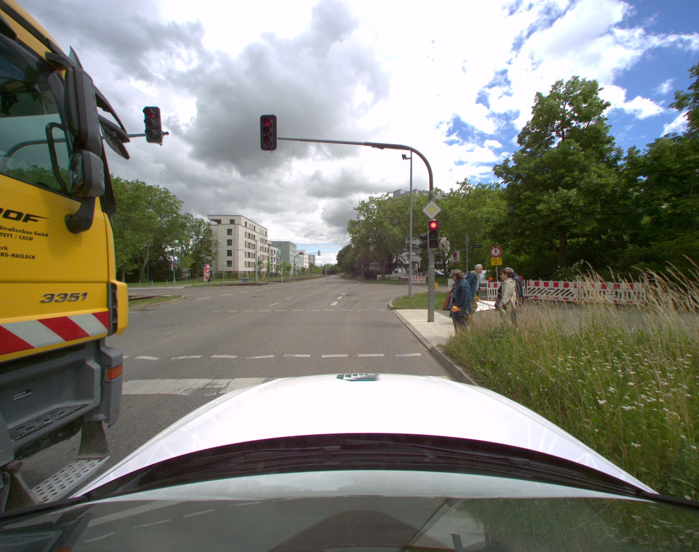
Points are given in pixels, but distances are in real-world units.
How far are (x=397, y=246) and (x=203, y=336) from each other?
39.3 m

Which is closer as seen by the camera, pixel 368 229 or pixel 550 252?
pixel 550 252

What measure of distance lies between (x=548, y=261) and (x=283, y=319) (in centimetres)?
1868

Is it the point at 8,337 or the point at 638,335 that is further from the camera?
the point at 638,335

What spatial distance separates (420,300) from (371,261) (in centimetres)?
4002

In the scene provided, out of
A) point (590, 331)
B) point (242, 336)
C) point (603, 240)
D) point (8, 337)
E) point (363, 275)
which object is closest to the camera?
point (8, 337)

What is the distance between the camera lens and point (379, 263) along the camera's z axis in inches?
2180

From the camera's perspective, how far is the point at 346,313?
10014 millimetres

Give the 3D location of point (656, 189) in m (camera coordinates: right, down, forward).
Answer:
(12.69, -3.53, 11.00)

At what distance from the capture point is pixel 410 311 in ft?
33.4

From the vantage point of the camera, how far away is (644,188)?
11.4 meters

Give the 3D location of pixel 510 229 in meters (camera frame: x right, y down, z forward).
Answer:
(9.05, -2.59, 15.15)

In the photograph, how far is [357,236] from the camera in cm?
4138

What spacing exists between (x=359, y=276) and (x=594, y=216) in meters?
53.6

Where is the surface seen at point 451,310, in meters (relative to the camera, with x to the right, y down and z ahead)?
(2.09, 0.76, 5.62)

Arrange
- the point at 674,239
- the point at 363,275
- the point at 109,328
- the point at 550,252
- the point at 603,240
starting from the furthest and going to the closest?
the point at 363,275 > the point at 550,252 > the point at 603,240 > the point at 674,239 > the point at 109,328

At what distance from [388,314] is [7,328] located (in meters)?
9.14

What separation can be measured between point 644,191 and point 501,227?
582 cm

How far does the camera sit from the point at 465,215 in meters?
32.0

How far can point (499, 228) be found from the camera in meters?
15.8

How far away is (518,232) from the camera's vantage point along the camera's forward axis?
60.8 ft

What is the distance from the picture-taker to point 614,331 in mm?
3313

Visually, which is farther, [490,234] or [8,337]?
[490,234]
